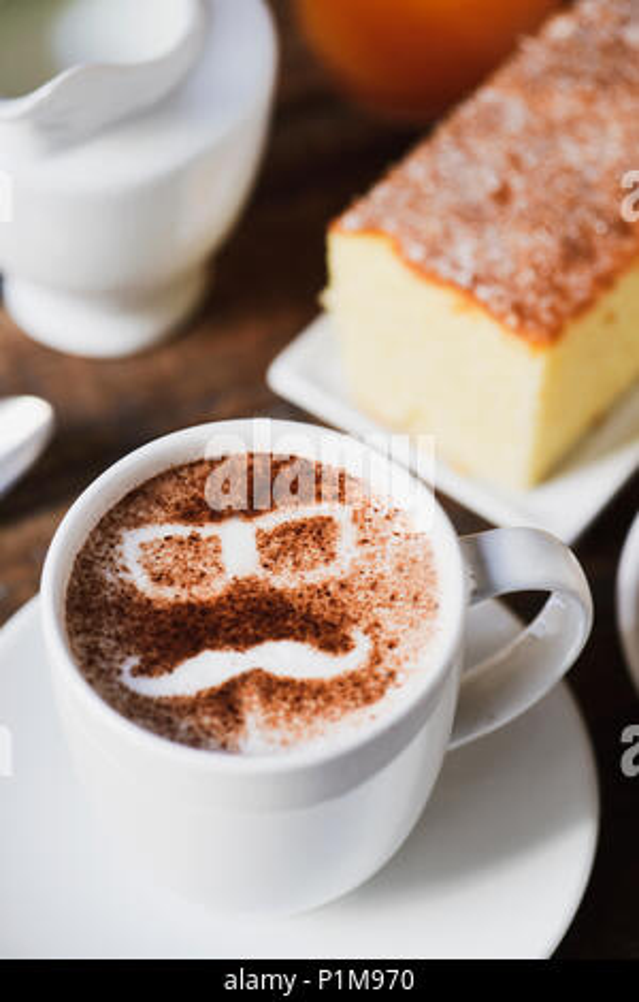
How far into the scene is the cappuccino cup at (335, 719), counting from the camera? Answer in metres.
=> 0.410
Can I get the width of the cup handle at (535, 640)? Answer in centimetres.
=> 2.7
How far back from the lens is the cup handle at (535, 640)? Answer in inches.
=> 17.9
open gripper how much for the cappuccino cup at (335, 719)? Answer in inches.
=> 3.9
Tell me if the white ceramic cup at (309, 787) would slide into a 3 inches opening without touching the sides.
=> nope
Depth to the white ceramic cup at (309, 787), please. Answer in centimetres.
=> 40.3
